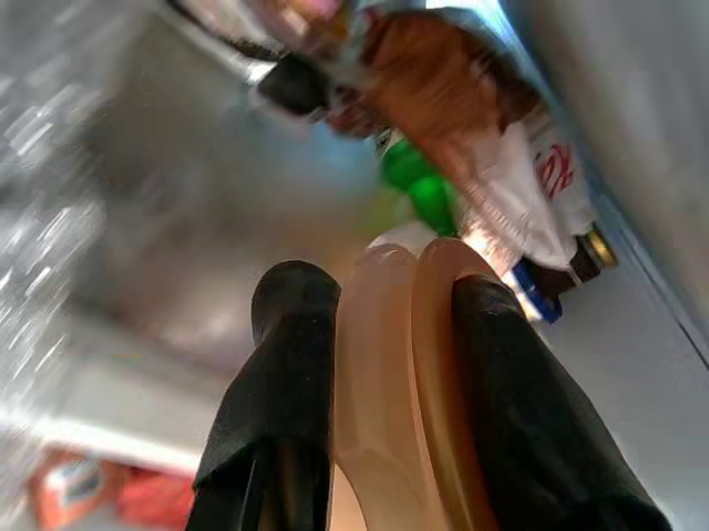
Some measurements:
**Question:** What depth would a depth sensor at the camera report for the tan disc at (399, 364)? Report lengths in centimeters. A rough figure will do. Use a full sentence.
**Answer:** The tan disc at (399, 364) sits 7 cm from the camera.

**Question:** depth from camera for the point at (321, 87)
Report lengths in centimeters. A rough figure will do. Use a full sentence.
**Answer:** The camera sees the point at (321, 87) at a depth of 32 cm.

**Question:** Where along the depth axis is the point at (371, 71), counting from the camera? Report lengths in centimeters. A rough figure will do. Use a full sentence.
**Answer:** Measured from the camera, the point at (371, 71) is 33 cm away.

